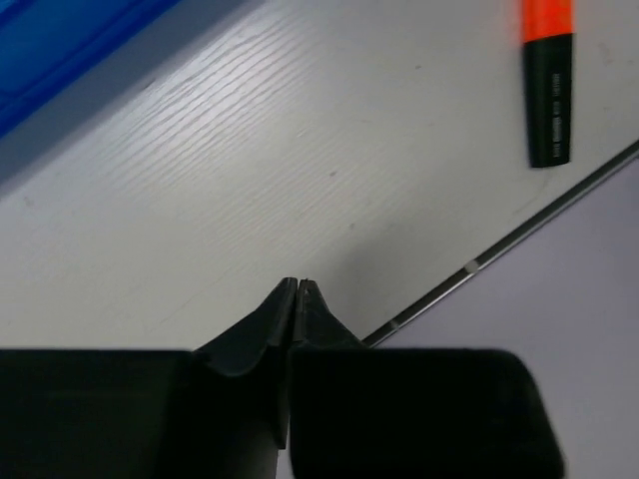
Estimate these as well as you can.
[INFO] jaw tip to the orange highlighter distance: 19.3 cm
